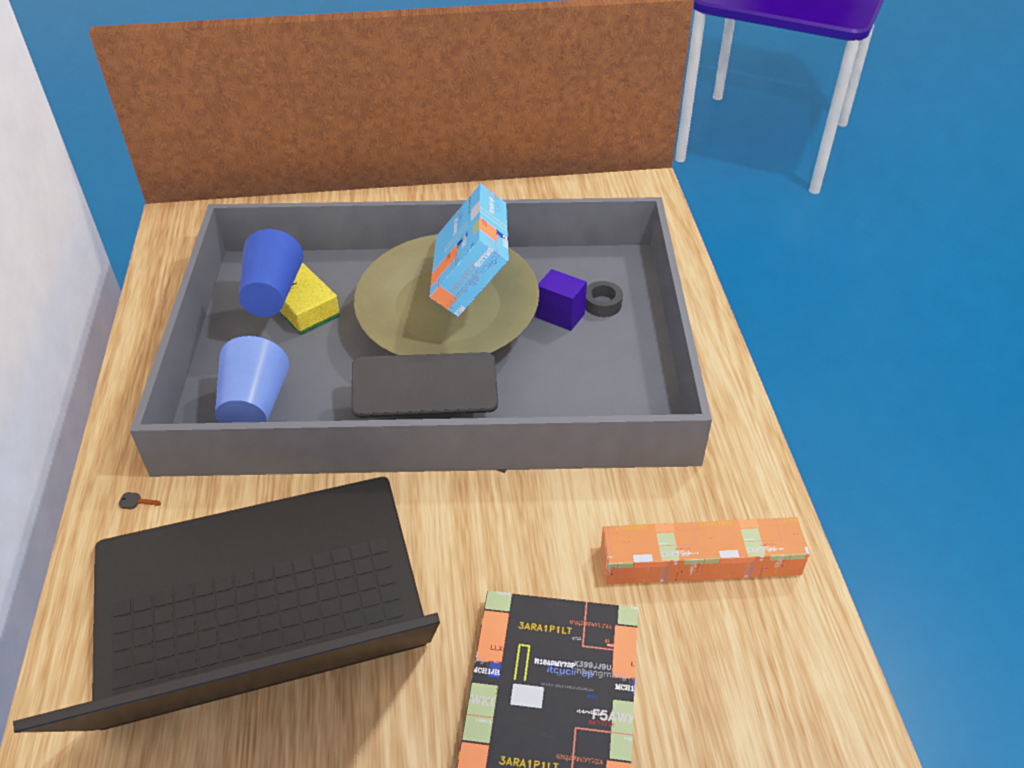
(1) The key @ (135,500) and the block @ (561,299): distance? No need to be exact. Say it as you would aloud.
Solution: Twenty-one inches.
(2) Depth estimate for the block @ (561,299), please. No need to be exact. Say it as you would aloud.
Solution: Forty-six inches.
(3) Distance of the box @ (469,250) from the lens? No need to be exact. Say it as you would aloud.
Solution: Forty-one inches.
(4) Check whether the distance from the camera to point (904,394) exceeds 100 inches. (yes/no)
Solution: No.
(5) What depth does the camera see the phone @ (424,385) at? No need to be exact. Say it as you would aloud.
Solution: Forty-two inches.
